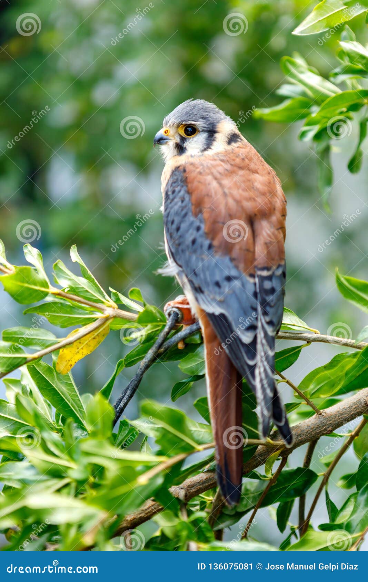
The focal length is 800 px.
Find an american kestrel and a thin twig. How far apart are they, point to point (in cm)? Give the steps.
American kestrel: pixel (226, 268), depth ≈ 47.5 cm
Thin twig: pixel (305, 465), depth ≈ 45.6 cm
Offset in the image plane ≈ 12.2 cm
Depth offset = 47.5 − 45.6 = 1.9 cm
Distance = √(offset in the image plane² + depth offset²) = √(12.2² + 1.9²) = 12.3 cm
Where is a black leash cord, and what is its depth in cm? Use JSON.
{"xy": [146, 363], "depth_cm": 43.0}
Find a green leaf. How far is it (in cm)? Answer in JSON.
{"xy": [275, 495], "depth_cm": 44.7}
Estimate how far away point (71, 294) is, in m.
0.45
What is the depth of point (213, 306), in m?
0.47
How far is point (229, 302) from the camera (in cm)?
46.0
